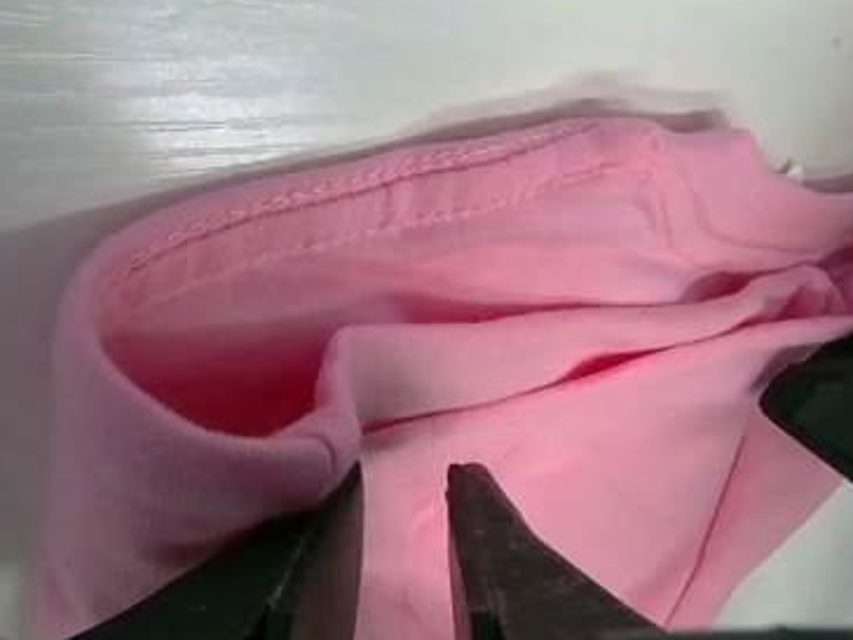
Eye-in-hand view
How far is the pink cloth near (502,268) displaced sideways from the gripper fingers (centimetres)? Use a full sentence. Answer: Lining my fingers up with the pink cloth near (502,268) takes a sideways move of 1.7 cm to the right.
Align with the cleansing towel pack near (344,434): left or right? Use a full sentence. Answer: I can't tell, because I don't see any cleansing towel pack.
